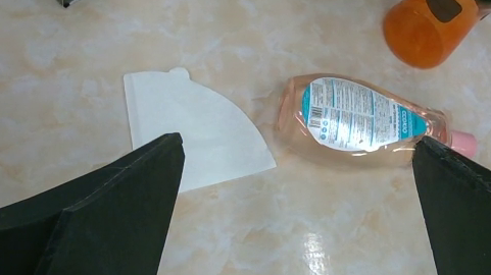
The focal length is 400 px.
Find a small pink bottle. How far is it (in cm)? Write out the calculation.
Position in the image: (339, 120)
Edges: (370, 166), (384, 91)
Span in pixels = sqrt((384 - 370)**2 + (166 - 91)**2) = 76 px
True span ~ 7.2 cm
Distance from the camera = focal length * true span / span in pixels = 400 * 7.2 / 76 = 37.9 cm
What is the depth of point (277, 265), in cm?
33.6
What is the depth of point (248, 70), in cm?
40.0
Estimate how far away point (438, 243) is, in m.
0.12
